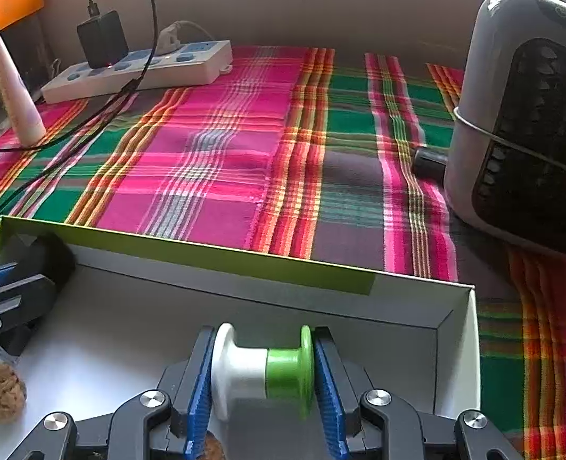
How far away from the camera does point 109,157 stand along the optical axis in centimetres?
22.3

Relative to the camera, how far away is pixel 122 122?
0.260 metres

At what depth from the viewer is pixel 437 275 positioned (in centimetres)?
14.7

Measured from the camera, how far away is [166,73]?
0.950 ft

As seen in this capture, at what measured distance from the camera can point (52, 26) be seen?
374mm

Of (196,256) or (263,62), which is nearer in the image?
(196,256)

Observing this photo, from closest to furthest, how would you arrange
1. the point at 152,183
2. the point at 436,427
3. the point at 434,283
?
the point at 436,427
the point at 434,283
the point at 152,183

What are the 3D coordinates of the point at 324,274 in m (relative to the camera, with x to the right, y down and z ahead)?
(0.015, 0.016, 0.113)

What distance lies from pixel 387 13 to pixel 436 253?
13.90 inches

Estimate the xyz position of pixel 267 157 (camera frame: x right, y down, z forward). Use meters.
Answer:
(-0.010, -0.046, 0.207)

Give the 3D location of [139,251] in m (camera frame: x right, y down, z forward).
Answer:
(-0.061, 0.009, 0.130)

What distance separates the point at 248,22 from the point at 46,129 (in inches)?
11.45

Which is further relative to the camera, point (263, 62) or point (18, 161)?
point (263, 62)

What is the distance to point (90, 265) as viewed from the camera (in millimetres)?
150

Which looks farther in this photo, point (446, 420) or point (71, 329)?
point (71, 329)

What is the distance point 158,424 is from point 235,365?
3.4 cm

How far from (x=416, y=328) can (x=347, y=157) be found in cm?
11.8

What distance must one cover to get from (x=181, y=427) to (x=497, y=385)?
128 mm

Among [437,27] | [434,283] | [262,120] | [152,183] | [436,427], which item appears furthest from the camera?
[437,27]

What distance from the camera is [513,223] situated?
138 mm

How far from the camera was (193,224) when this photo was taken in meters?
0.173

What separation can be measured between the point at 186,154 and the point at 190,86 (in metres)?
0.124

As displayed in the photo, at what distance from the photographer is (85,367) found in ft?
0.389
